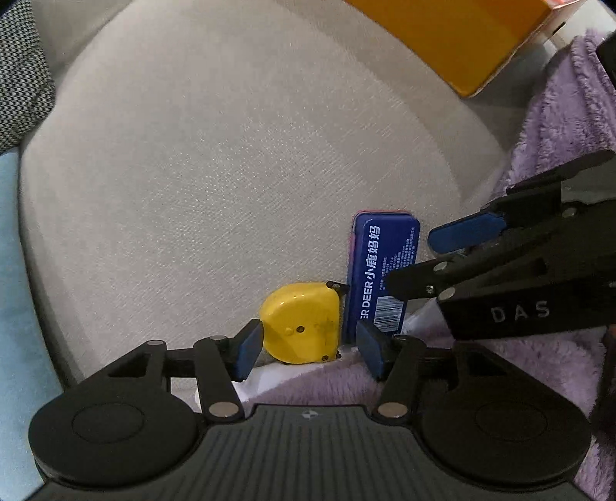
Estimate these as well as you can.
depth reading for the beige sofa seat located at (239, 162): 189 mm
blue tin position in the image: (381, 270)
